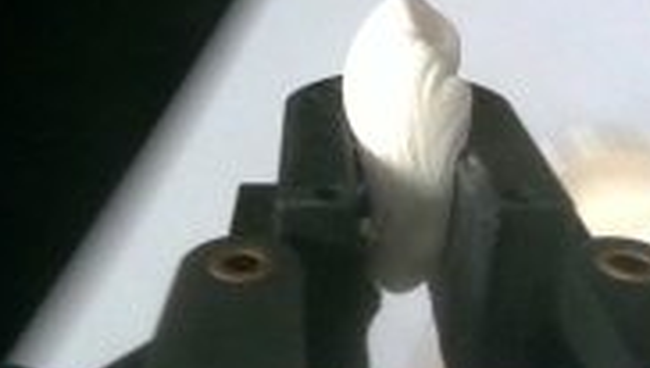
| lens-to-spot at pixel x=473, y=48 distance | 321 mm |
| the spot at pixel x=362, y=123–the spot at pixel x=176, y=362 distance | 42 mm |
| the spot at pixel x=141, y=87 to the spot at pixel x=473, y=48 dist | 685 mm |
